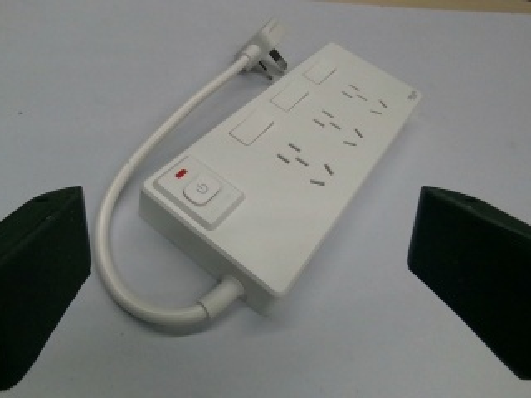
| distance camera to the power strip (inches) | 7 |
| required jaw opening for the power strip (inches) | 3 |
